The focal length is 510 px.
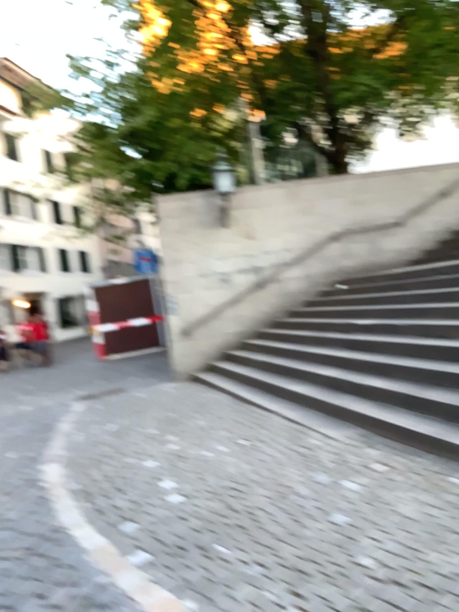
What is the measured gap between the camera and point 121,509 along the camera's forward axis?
366 centimetres

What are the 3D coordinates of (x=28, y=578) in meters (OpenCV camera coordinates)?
(-1.12, 1.57, 2.90)

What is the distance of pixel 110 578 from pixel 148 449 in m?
2.02

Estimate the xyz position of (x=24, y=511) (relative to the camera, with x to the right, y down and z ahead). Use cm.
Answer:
(-152, 158, 384)

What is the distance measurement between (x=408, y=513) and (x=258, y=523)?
87 cm

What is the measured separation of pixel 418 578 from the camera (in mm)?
2256

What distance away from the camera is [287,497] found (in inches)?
132

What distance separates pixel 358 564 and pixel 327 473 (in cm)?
121

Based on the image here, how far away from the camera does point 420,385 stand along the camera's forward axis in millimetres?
4621

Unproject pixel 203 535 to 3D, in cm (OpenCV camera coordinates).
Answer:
(-15, 140, 305)

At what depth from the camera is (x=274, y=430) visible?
468cm

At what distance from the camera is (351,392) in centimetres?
494

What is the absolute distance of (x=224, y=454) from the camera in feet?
14.2

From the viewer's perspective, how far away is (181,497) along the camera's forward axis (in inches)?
144

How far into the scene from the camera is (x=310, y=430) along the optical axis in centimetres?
458
